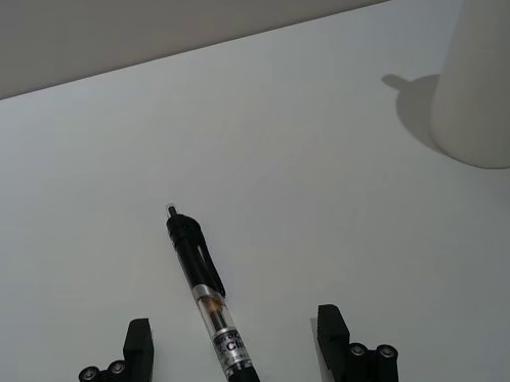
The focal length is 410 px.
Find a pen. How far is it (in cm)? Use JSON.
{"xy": [207, 287], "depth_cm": 18.3}
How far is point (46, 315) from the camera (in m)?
0.189
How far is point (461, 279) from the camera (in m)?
0.195
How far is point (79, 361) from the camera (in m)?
0.177
